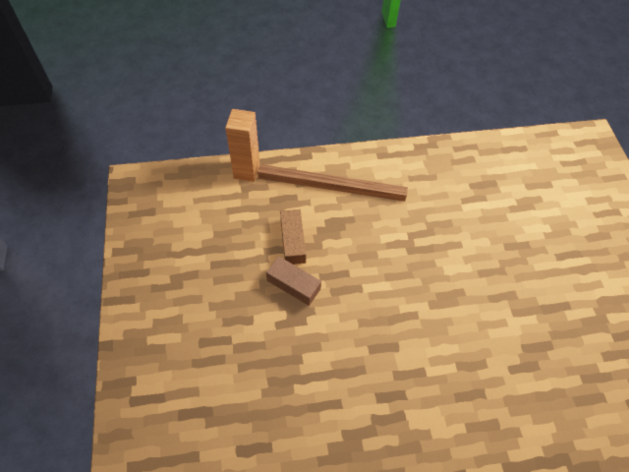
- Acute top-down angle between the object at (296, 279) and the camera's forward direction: 60°
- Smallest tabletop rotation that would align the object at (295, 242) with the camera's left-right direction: 83°
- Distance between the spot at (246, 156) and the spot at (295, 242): 0.185 m
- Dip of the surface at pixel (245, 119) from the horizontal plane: 0°
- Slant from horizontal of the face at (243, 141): 90°
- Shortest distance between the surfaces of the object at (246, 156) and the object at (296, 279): 0.188 m
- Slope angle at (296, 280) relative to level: 0°
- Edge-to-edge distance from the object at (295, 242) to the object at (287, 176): 0.076 m
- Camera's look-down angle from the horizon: 59°
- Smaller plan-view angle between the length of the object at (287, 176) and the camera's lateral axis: 10°
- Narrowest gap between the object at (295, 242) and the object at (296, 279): 0.005 m
